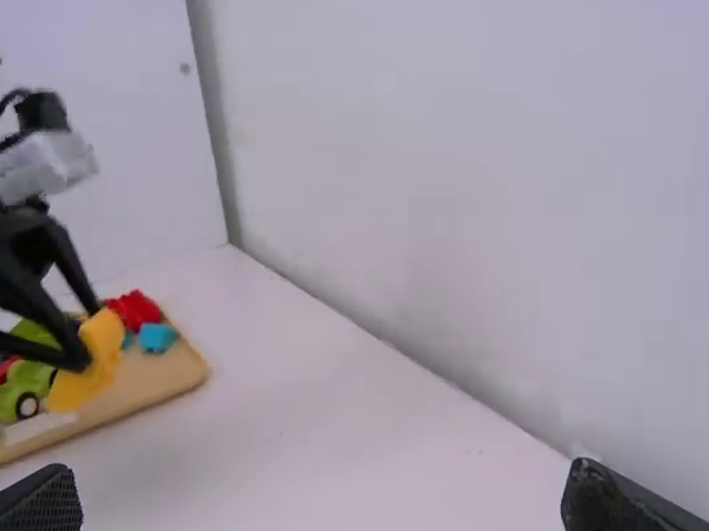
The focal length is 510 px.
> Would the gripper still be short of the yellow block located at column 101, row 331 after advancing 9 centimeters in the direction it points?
Yes
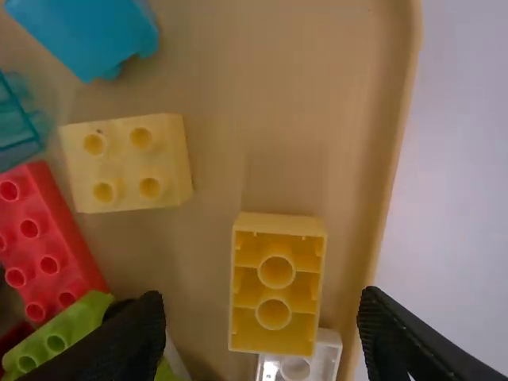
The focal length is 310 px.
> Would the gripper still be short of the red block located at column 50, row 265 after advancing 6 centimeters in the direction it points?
No
